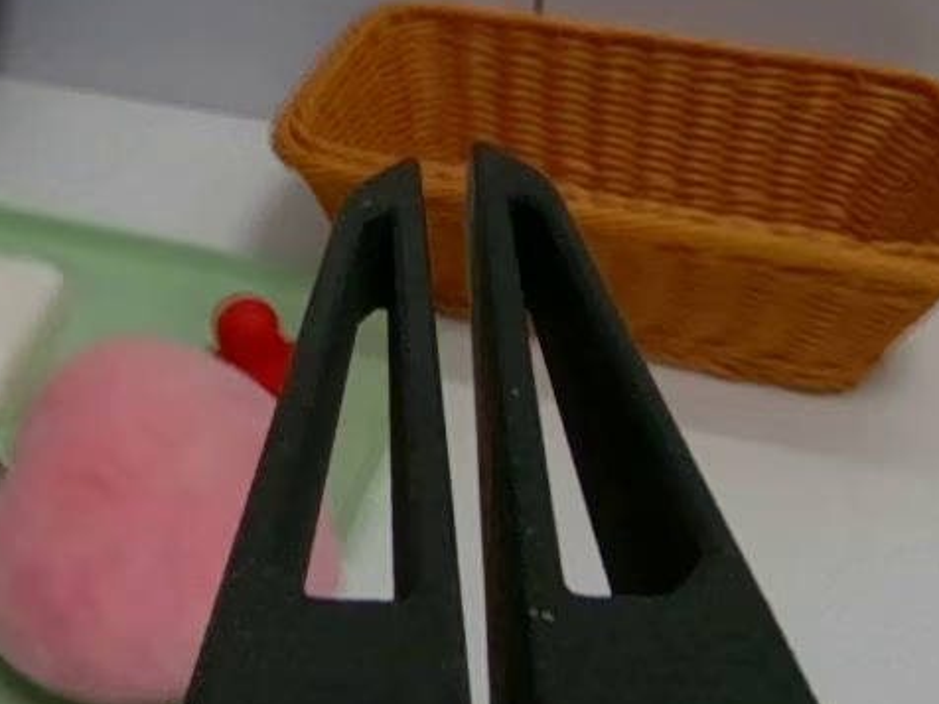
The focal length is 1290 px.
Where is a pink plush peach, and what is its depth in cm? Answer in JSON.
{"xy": [119, 495], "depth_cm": 36.2}
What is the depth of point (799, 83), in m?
0.623
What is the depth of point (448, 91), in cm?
67.4
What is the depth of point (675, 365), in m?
0.557
